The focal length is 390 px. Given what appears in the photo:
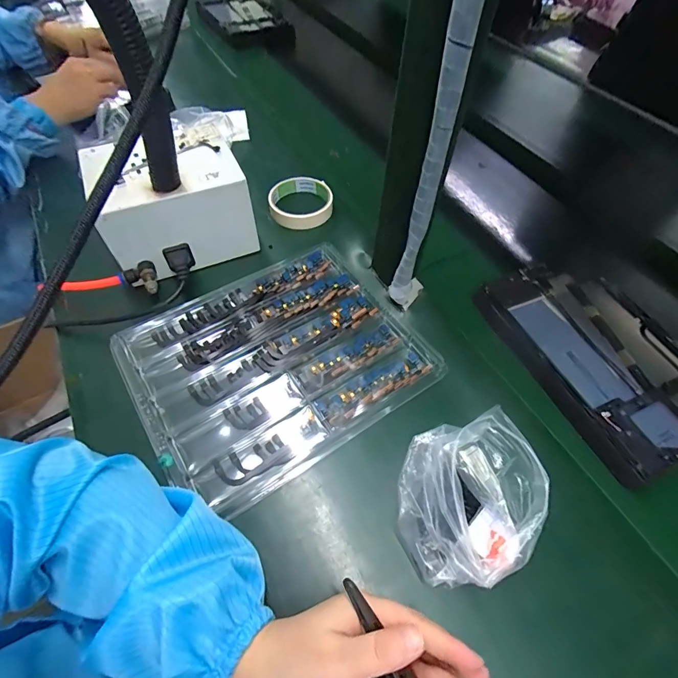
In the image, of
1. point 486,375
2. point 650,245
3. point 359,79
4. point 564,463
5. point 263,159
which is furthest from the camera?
point 359,79

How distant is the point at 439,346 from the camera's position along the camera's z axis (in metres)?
0.421

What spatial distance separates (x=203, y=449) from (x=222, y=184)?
271 mm

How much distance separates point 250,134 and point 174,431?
52.7cm

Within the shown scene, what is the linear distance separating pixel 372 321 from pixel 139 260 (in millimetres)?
268

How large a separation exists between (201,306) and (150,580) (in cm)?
27.0

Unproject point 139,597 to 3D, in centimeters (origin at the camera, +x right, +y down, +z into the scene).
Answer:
(-11.6, 15.0, 22.4)

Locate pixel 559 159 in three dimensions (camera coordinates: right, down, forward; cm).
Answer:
(51.0, -41.4, 89.1)

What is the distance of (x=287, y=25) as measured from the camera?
88.3 centimetres

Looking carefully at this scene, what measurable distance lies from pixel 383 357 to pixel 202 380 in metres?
0.185

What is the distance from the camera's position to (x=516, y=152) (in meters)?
0.953

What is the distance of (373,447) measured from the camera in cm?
35.8

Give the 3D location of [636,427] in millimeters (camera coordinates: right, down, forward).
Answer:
(273, 81, 354)

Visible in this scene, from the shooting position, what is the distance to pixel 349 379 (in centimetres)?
39.0

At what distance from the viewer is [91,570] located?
0.246m

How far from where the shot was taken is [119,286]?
1.434 ft

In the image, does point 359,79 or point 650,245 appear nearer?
point 650,245

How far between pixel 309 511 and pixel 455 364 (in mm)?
205

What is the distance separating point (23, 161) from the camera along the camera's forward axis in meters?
0.557

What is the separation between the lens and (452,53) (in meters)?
0.253

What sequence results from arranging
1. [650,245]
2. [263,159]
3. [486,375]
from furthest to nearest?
[650,245], [263,159], [486,375]

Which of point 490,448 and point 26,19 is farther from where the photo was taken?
point 26,19

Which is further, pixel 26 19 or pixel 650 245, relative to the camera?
pixel 650 245
